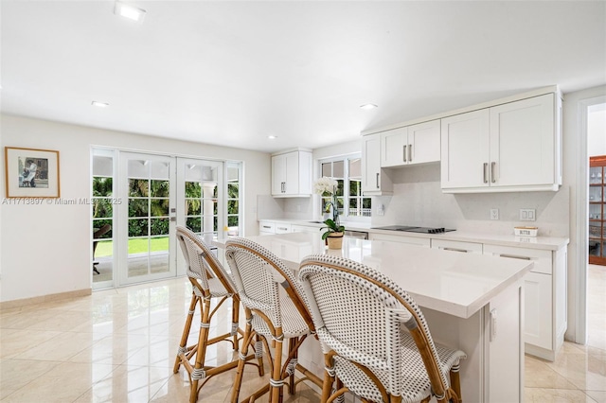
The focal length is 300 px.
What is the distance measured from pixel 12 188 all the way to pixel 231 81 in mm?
2972

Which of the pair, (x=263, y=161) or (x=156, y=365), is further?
(x=263, y=161)

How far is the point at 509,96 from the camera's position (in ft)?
8.76

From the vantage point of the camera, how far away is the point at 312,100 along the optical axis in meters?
2.84

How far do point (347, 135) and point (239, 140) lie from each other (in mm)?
1655

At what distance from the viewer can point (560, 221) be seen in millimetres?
2695

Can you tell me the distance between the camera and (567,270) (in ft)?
8.70

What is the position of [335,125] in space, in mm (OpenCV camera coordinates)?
(405, -946, 3717)

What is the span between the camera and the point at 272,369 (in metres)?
1.39

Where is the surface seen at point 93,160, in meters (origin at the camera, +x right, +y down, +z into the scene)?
(-2.87, -0.56, 4.09)

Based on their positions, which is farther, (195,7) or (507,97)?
(507,97)

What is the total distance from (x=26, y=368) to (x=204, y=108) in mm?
2544

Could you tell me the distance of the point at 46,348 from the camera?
2480 mm

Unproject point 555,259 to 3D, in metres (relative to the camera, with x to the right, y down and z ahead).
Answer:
(1.93, 0.44, 2.29)

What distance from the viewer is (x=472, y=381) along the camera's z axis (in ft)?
3.85

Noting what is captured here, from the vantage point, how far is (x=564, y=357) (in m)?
2.40

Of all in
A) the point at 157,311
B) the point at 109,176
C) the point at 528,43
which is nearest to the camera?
the point at 528,43

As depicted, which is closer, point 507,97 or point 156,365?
point 156,365

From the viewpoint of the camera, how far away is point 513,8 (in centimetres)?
151

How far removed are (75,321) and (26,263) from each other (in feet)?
3.56

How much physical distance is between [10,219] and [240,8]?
3.70m

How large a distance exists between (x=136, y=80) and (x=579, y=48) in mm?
3106

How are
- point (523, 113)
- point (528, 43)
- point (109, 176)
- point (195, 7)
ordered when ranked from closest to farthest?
point (195, 7)
point (528, 43)
point (523, 113)
point (109, 176)
